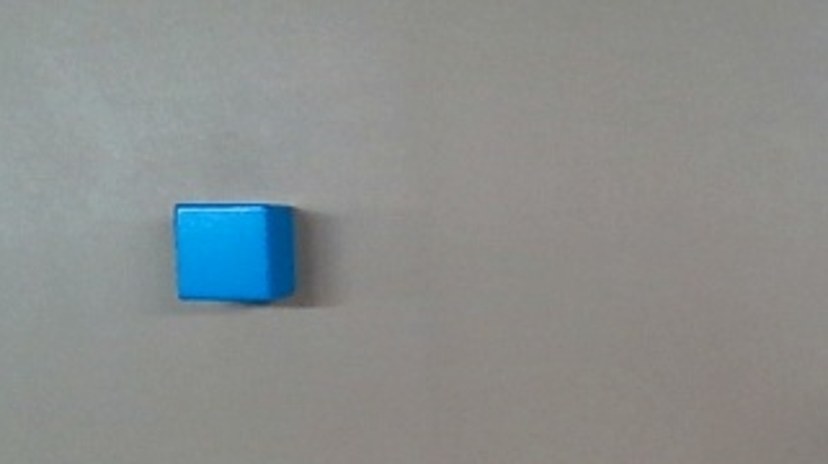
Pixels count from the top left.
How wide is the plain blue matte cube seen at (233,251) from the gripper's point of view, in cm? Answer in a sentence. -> It measures about 6.1 centimeters.
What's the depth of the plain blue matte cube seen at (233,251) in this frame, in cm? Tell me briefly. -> Depth: 51.2 centimeters.
